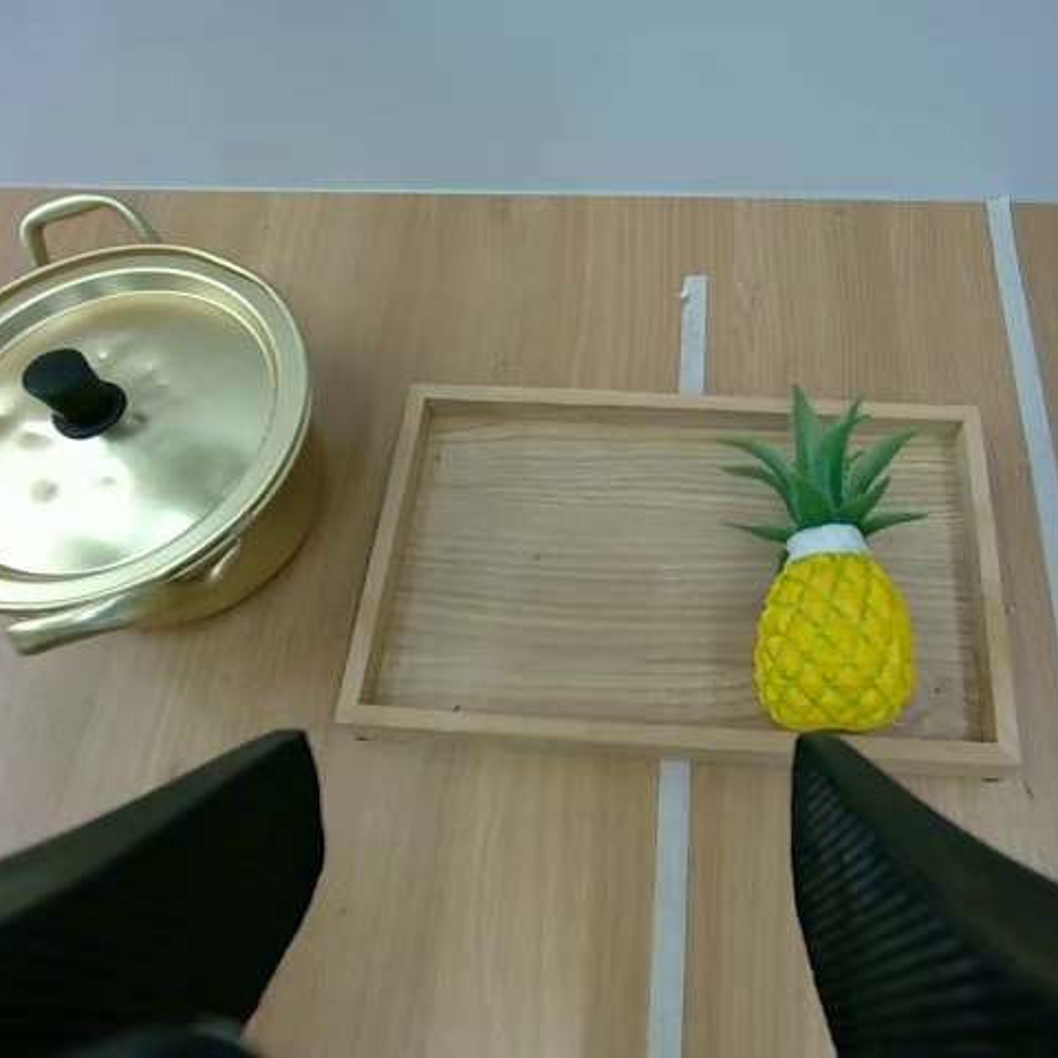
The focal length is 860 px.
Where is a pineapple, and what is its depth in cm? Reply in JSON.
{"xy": [834, 660], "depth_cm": 29.2}
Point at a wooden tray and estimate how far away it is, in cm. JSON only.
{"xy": [565, 594], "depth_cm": 36.6}
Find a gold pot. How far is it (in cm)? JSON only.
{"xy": [133, 468], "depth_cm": 32.3}
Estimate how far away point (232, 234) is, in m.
0.475
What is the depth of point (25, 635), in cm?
27.7
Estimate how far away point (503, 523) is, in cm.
38.1
